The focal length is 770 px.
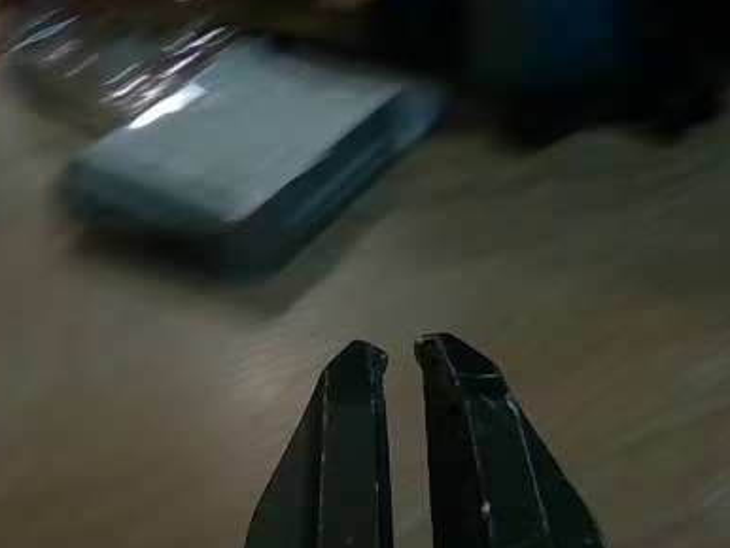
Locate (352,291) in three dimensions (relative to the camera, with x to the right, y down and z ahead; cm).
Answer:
(-0.3, 0.5, 20.4)

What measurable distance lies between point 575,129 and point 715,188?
0.050m

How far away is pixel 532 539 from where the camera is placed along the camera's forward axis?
7.0cm

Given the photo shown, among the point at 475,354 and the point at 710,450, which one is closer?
the point at 475,354

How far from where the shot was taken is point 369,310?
198 mm

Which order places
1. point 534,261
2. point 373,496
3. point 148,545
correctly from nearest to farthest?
point 373,496, point 148,545, point 534,261

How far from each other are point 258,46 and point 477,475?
9.08 inches

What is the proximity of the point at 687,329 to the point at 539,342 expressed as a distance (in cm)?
3.5

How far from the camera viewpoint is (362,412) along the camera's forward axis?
0.086 meters

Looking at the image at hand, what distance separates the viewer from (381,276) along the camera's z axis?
0.208m

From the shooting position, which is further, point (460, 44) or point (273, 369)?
point (460, 44)

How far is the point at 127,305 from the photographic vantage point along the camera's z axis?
20.9cm

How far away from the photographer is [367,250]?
0.217 metres

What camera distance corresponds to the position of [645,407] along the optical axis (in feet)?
0.549

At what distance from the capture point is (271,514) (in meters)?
0.076

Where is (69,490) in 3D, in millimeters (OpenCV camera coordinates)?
(-63, 46, 163)

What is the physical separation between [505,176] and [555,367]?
81 mm

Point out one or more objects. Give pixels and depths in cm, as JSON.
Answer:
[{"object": "grey box", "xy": [239, 154], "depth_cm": 21.9}]
